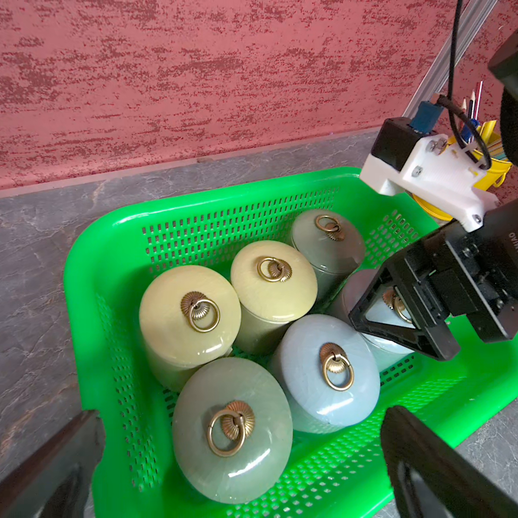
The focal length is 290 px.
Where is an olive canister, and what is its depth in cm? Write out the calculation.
Location: (189, 310)
Edge pixels: (146, 350), (231, 285)
Apparent size = √((231 − 146)² + (350 − 285)²) = 107 px
Actual size ≈ 8.2 cm
Distance from the camera = focal length × actual size ÷ apparent size = 290 × 8.2 ÷ 107 = 22.2 cm
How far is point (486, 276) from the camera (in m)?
0.178
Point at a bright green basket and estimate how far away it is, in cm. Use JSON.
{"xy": [194, 229], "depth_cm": 30.5}
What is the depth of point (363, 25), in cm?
48.4
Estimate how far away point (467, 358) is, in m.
0.286
